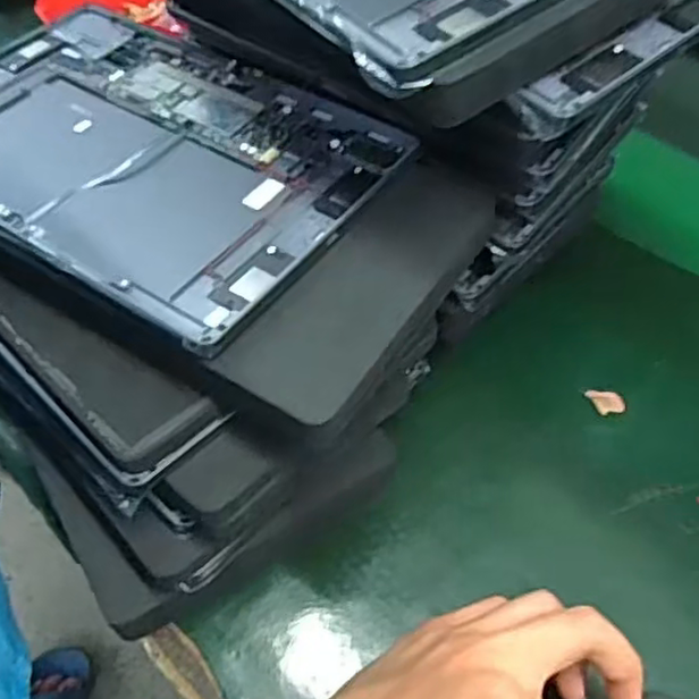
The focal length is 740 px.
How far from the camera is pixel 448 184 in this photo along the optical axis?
0.361 meters

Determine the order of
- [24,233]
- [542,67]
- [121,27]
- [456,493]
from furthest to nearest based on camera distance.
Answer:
[121,27]
[456,493]
[24,233]
[542,67]

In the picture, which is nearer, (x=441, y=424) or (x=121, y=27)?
(x=441, y=424)

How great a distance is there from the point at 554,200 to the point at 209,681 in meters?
0.293

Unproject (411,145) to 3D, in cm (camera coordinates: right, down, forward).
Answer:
(3.2, -10.5, 37.8)

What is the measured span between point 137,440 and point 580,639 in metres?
0.194

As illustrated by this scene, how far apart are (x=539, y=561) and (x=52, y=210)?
293 mm

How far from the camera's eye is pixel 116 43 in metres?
0.443

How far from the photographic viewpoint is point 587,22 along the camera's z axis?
0.293m

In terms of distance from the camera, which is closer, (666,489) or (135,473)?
(135,473)

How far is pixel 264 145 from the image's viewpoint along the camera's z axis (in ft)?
1.258

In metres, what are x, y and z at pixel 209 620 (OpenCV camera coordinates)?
(-0.065, 0.126, 0.356)

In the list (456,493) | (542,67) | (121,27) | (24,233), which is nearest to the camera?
(542,67)

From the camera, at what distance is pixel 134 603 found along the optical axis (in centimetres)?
33.7

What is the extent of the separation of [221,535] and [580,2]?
26.4cm

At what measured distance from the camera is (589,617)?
0.292m

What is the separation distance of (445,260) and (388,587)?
0.162 meters

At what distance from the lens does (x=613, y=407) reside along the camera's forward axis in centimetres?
42.2

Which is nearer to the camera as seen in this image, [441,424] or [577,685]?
[577,685]

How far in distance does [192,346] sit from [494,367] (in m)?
0.197

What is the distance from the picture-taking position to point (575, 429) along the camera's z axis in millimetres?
417

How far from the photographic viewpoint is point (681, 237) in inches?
20.30

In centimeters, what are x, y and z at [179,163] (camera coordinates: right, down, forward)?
(-8.6, -9.5, 37.9)
